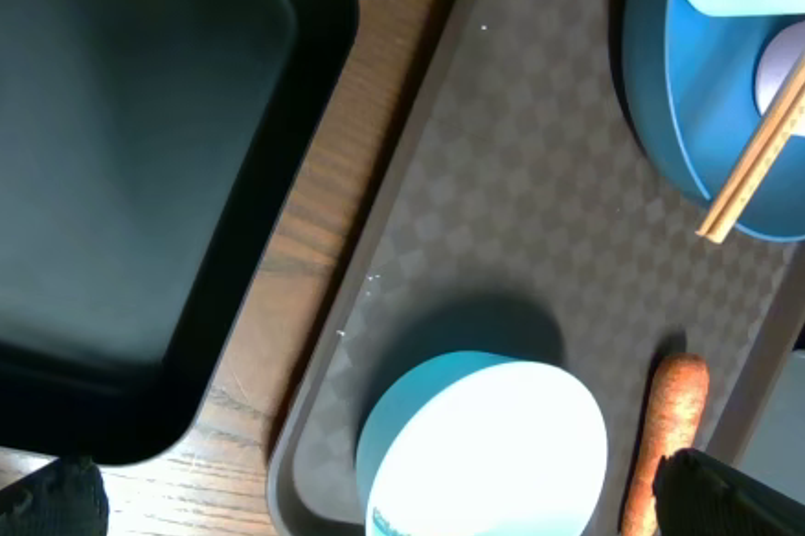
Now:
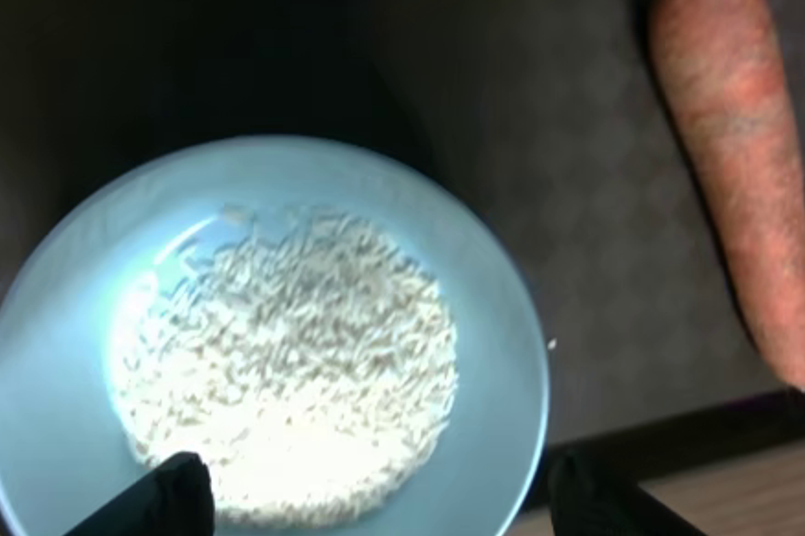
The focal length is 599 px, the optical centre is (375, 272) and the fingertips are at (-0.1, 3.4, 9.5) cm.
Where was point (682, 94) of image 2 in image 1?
[661, 404]
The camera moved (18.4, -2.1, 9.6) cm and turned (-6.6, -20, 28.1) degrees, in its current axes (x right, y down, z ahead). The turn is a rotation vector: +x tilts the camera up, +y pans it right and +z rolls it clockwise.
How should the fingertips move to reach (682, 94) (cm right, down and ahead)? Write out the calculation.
In image 1: (661, 404)
Lens distortion: small
With the camera's turn undone = (661, 404) rotated by (6.6, 20, -28.1) degrees = (997, 110)
Parallax in x = 997 - 682 = 315 px
Pixels from centre = 997 - 375 = 622 px
Depth = (focal length * move right - pixels from centre * move ahead) / parallax = (599 * 18.4 - 622 * 9.6) / 315 = (11021.6 - 5971.2) / 315 = 5050.4 / 315 = 16.0 cm
Right of the camera = (x - centre x) * depth / focal length = (682 - 375) * 16.0 / 599 = 8.2 cm
Down from the camera = (y - centre y) * depth / focal length = (94 - 272) * 16.0 / 599 = -4.8 cm
Offset = (right, down, depth) - fingertips = (8.2, -4.8, 16.0) - (-0.1, 3.4, 9.5) = (8.3, -8.2, 6.5) cm
Would the fingertips close on that exact spot? no
